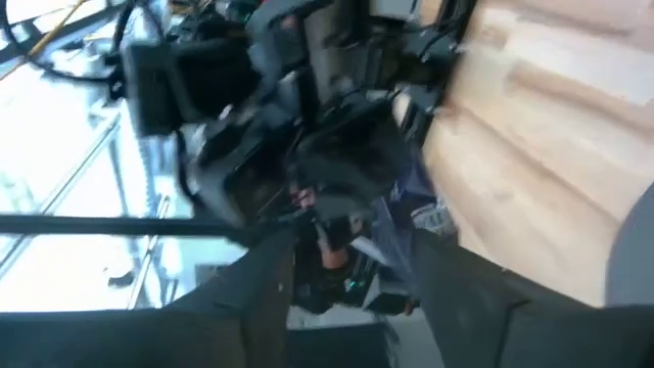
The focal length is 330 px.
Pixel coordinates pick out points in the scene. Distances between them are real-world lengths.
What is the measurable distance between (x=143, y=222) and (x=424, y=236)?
681 millimetres

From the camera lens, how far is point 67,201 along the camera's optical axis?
3432mm

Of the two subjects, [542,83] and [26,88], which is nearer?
[542,83]

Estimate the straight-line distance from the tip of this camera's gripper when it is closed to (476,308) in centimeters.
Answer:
4.5

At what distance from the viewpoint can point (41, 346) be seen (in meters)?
0.035

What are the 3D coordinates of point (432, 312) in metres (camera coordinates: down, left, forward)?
(0.035, -0.030, 0.092)

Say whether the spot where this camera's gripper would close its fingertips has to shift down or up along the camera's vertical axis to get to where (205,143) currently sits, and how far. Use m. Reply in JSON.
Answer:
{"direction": "up", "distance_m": 0.042}

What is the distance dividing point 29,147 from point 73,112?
0.690 m

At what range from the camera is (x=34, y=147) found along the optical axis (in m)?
3.232

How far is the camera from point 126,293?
393.0 cm

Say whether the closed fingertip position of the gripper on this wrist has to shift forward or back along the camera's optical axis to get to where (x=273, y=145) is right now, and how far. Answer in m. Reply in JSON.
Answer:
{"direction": "forward", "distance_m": 0.080}

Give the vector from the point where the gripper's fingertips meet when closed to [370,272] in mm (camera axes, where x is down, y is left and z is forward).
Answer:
(207, -111, 759)

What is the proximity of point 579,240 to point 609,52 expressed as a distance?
0.615 ft

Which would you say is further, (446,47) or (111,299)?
(111,299)

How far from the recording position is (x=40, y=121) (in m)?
3.349

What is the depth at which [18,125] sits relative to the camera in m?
3.159

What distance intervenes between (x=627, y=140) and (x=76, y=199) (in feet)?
14.333

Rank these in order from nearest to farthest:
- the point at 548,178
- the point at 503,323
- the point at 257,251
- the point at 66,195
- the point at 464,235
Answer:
1. the point at 503,323
2. the point at 257,251
3. the point at 548,178
4. the point at 464,235
5. the point at 66,195

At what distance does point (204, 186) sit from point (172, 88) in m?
0.072

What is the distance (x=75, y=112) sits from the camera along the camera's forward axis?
3.728 metres

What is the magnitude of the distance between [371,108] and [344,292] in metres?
0.793

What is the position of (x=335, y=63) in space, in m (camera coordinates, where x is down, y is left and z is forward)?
(-0.062, -0.006, 0.167)

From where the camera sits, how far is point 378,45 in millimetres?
523

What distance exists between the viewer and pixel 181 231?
669 mm

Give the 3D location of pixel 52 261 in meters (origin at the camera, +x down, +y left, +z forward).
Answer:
(0.780, 2.839, 3.423)

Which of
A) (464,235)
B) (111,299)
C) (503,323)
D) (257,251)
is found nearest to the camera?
(503,323)

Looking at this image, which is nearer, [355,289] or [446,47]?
[446,47]
